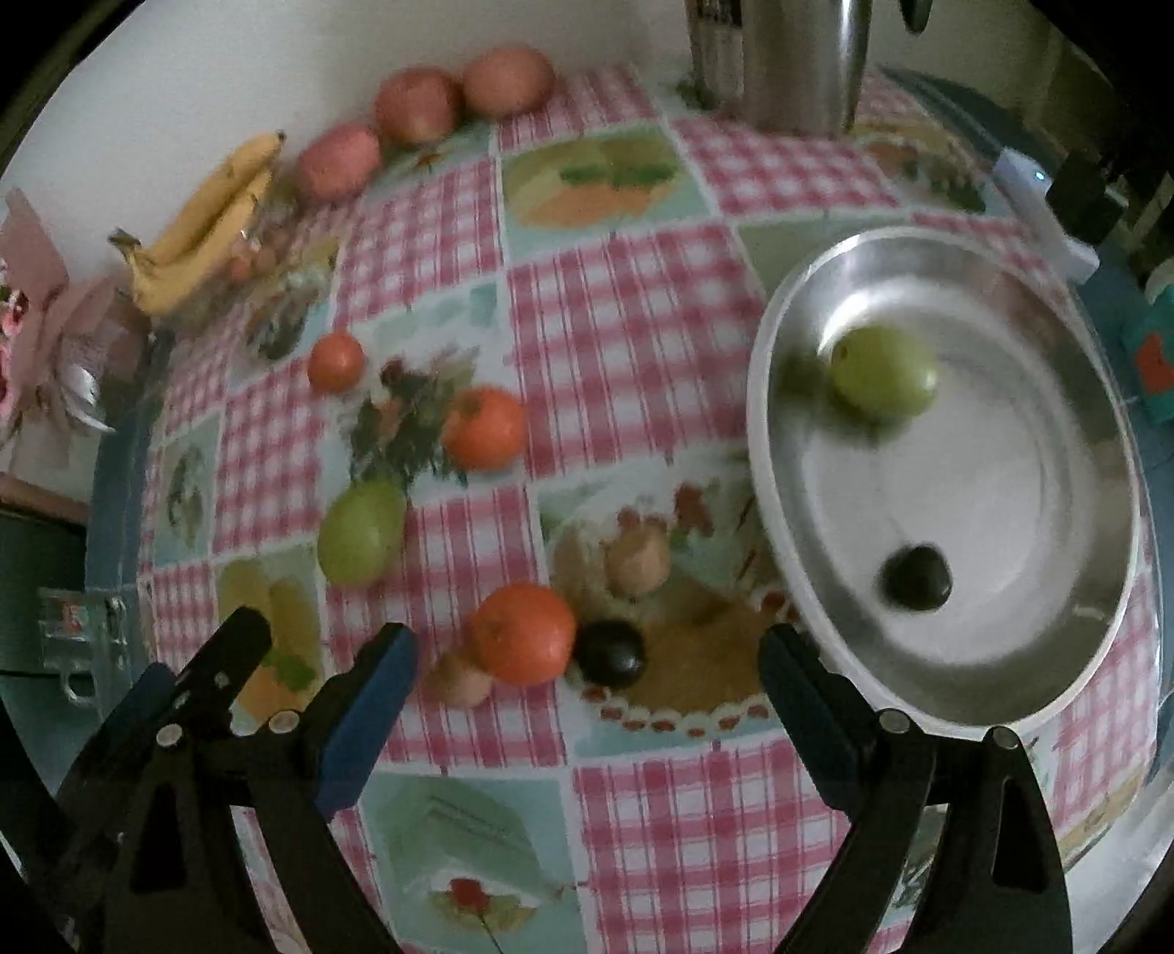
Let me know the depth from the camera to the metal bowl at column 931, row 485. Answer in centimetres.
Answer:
15.4 cm.
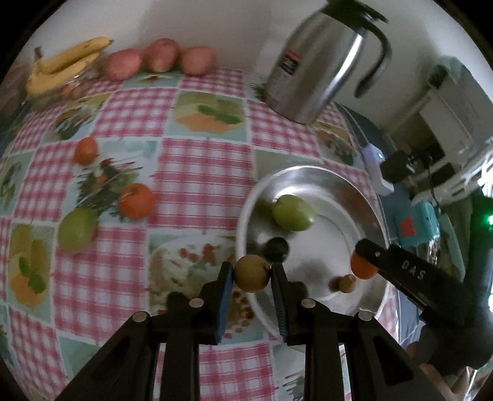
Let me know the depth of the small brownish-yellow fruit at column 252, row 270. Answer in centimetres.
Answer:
10.6 cm.
